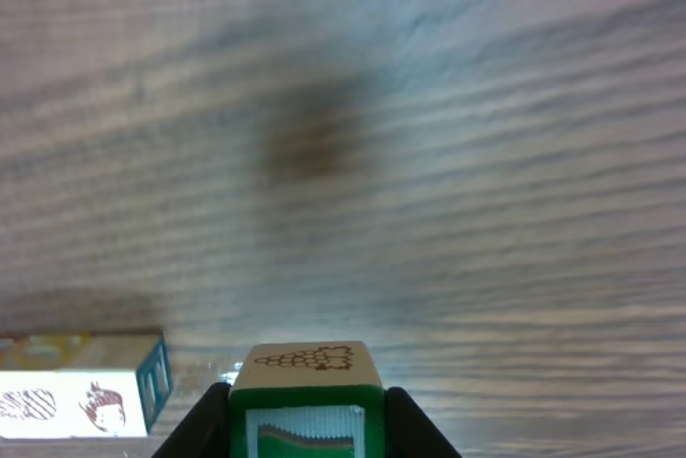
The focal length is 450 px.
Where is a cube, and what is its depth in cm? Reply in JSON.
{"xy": [307, 417], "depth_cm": 8.2}
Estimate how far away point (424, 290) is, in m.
0.186
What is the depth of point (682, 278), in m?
0.182
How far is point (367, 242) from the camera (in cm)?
18.0
